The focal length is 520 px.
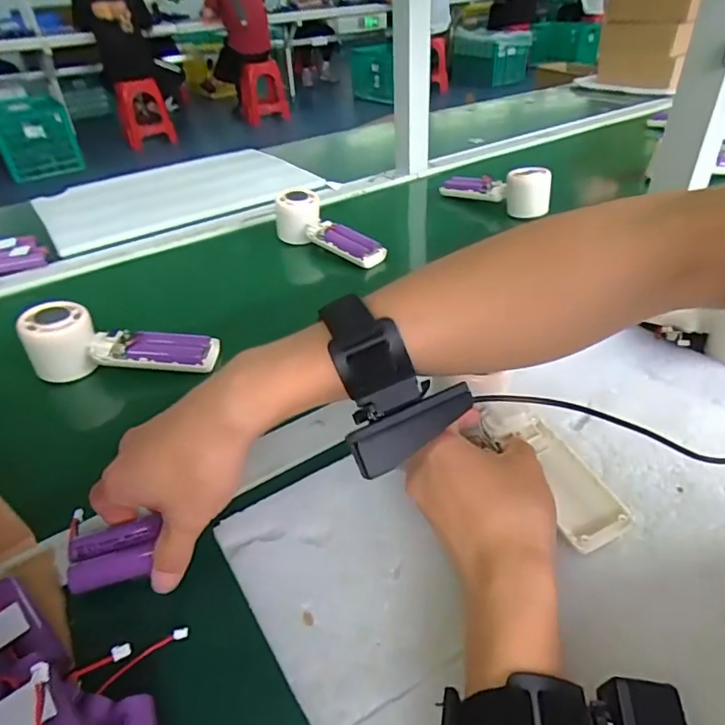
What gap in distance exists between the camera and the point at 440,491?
0.270 metres

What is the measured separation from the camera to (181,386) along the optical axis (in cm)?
48.5

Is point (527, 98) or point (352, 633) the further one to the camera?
point (527, 98)

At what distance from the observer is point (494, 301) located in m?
0.246

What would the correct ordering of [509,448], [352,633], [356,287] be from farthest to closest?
[356,287], [509,448], [352,633]

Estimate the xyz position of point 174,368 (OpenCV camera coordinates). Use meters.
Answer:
(-0.167, 0.006, 0.465)

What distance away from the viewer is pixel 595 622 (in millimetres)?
267

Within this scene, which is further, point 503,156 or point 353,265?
point 503,156

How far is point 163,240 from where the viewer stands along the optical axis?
70.0 cm

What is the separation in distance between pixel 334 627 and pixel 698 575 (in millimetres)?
202

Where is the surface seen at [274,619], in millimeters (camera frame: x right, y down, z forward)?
(-47, 138, 279)

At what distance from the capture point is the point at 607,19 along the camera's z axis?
4.253 ft

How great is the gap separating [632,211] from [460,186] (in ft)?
1.764

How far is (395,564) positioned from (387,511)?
0.111 ft

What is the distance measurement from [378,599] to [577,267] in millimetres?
201

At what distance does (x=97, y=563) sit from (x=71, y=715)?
9.4 centimetres

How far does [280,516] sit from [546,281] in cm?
21.0

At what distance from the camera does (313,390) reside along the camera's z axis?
253 millimetres

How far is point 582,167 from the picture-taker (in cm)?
107.8

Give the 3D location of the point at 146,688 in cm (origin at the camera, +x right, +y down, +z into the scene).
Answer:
(-10.8, 16.3, 25.9)

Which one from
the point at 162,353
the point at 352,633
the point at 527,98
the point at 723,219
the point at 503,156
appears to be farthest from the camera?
the point at 527,98

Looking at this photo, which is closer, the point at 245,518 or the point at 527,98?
the point at 245,518

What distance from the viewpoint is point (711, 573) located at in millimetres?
288
